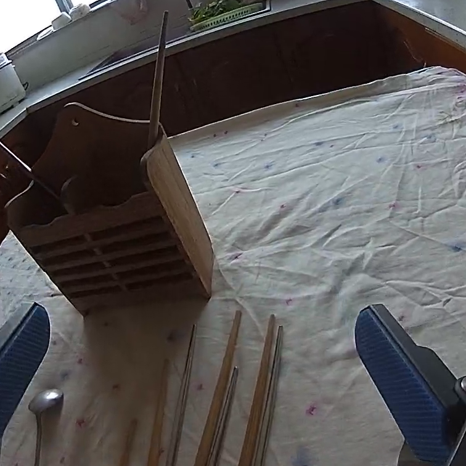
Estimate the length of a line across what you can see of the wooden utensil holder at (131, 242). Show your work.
Actual size ~ 18.5 cm
Opposite edges: (59, 113), (139, 302)
Size in the image = sqrt((139 - 59)**2 + (302 - 113)**2) = 205 px
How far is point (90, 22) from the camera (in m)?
1.77
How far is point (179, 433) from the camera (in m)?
0.23
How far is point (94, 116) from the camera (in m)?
0.31
